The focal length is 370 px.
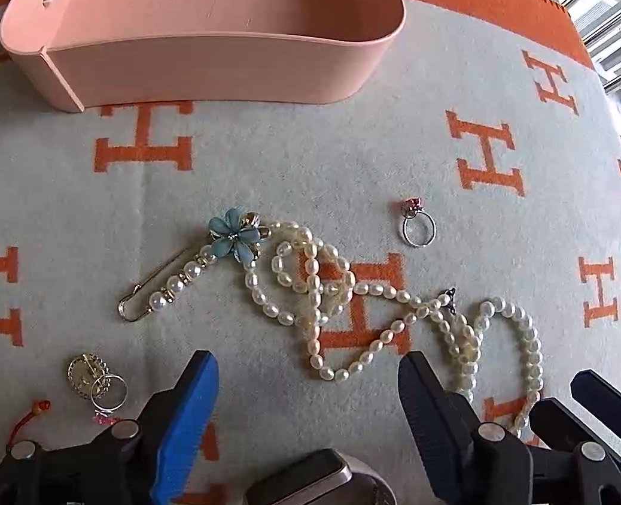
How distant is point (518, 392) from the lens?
16.3cm

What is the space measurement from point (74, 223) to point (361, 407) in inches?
5.76

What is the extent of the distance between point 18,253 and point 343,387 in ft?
0.51

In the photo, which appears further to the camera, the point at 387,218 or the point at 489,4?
the point at 489,4

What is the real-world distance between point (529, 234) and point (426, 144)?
77 mm

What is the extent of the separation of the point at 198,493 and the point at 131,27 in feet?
0.74

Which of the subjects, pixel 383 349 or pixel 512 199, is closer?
pixel 383 349

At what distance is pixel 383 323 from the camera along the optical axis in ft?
0.51

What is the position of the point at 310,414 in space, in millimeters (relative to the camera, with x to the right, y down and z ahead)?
(0, 67, 142)

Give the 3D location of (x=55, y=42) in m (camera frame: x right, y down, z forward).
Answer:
(-0.135, -0.115, 0.138)

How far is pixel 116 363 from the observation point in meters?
0.13

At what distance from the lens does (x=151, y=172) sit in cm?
14.4

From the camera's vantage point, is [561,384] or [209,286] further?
[561,384]

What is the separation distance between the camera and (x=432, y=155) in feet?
0.56

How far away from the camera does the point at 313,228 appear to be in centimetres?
15.4

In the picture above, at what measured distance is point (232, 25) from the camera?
158 mm

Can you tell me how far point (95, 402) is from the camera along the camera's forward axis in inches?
4.89
